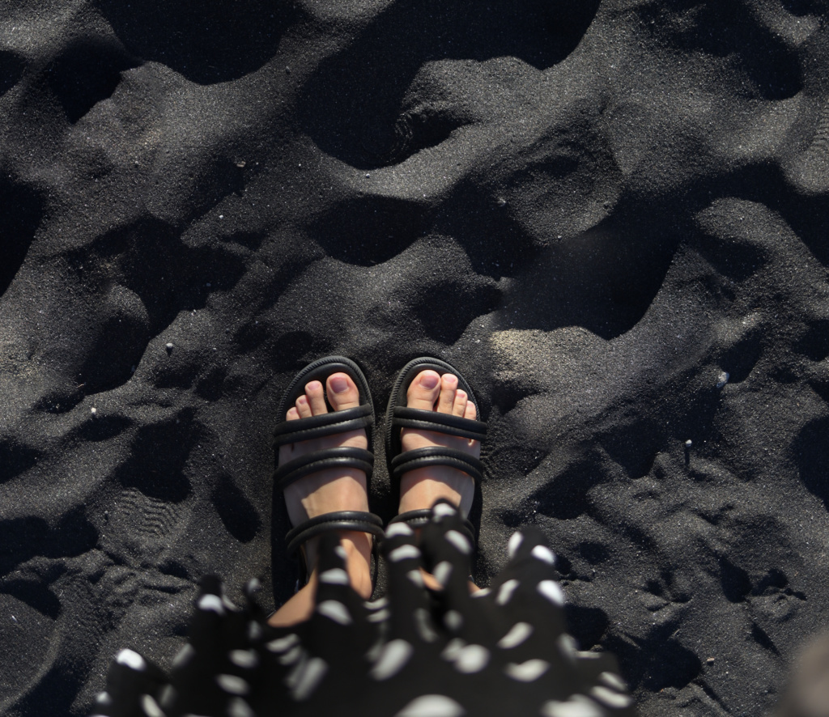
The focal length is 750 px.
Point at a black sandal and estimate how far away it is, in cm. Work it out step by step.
Position in the image: (326, 455)
Endpoints: (303, 584), (326, 357)
Span in the image = sqrt((326 - 303)^2 + (584 - 357)^2) = 228 px
True span ≈ 23.5 cm
Depth = focal length * true span / span in the image = 750 * 23.5 / 228 = 77.3 cm
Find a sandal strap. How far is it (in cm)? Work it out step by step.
Position in the image: (323, 425)
Endpoints: (274, 437), (371, 413)
Span in the image = sqrt((371 - 274)^2 + (437 - 413)^2) = 100 px
True span ≈ 10.3 cm
Depth = focal length * true span / span in the image = 750 * 10.3 / 100 = 77.3 cm
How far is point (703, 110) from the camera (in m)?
0.76
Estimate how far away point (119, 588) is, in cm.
75.8
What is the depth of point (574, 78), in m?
0.76
